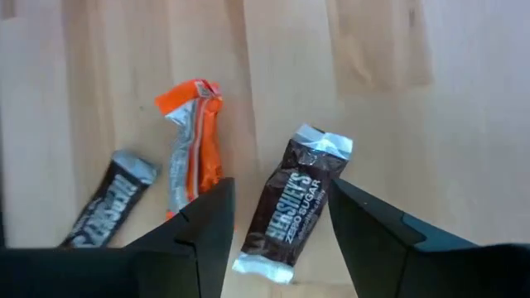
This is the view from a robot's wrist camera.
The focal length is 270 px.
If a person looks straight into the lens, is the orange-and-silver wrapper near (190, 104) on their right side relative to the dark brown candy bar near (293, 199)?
Yes
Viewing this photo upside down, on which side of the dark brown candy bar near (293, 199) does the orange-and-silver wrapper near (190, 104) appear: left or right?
Right
